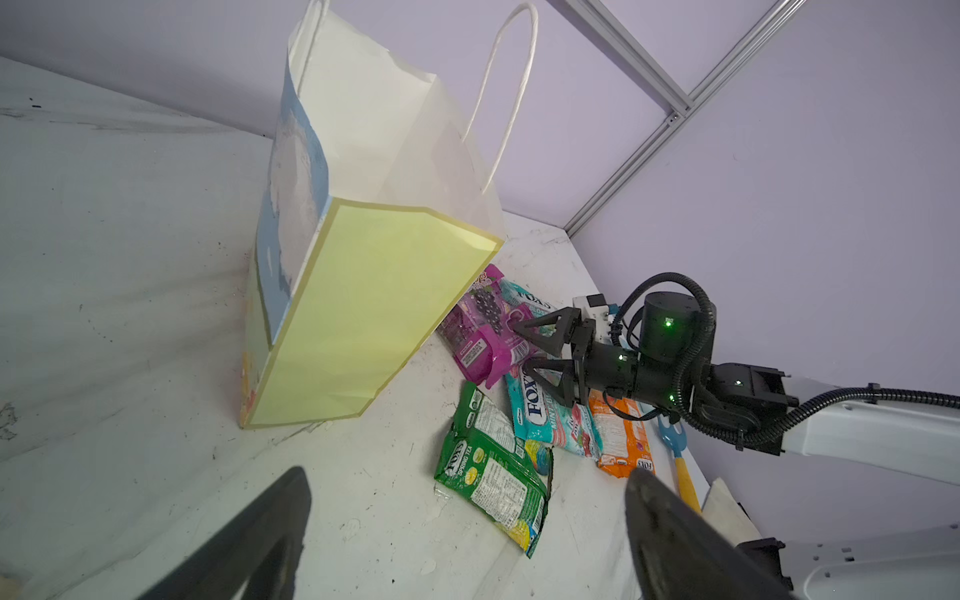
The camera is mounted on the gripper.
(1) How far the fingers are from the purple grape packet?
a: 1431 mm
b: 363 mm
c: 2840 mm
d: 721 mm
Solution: b
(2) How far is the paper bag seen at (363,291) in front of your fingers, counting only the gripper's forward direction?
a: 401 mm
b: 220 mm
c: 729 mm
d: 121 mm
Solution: d
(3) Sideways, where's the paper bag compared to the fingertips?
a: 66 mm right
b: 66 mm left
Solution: b
